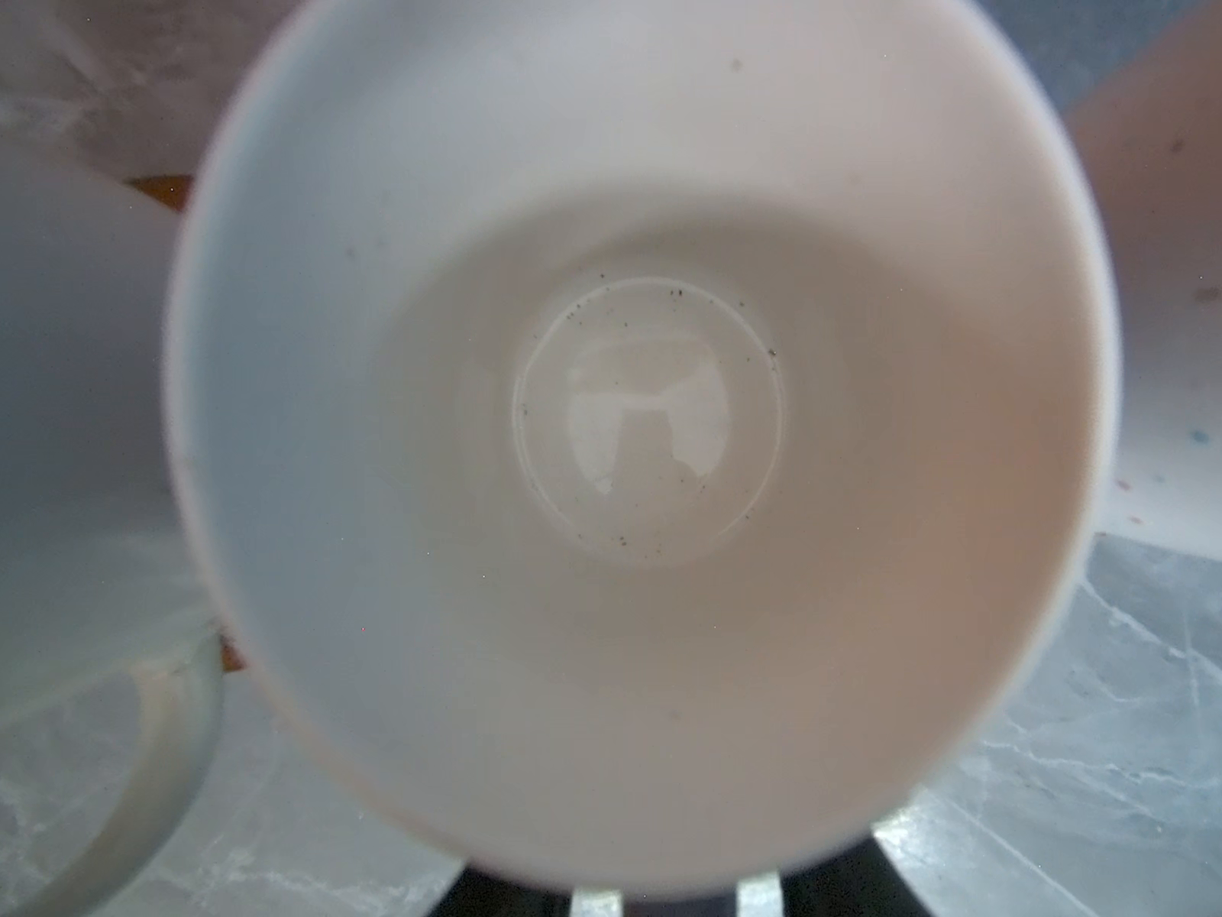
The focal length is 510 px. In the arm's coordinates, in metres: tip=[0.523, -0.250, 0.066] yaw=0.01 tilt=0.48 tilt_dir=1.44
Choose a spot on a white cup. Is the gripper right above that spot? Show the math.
White cup: pixel (82, 594)
Where the gripper would land: (661, 649)
Error right in the image: about -0.075 m
Error up in the image: about 0.035 m
Image right, in the arm's axes = (cos(yaw), sin(yaw)) = (cos(0.01), sin(0.01)) = (1.000, 0.010)
Image up, in the arm's axes = (-sin(yaw), cos(yaw)) = (-0.010, 1.000)
Move = error right * image right + error up * image up = -0.075 * (1.000, 0.010) + 0.035 * (-0.010, 1.000) = (-0.075, 0.034) m
Target = tip + move = (0.523, -0.250) + (-0.075, 0.034) = (0.448, -0.216) m
Length of the move = sqrt((-0.075)^2 + 0.034^2) = 0.082 m
Lined up (within 0.02 m)? 0.082 >= 0.02, so no
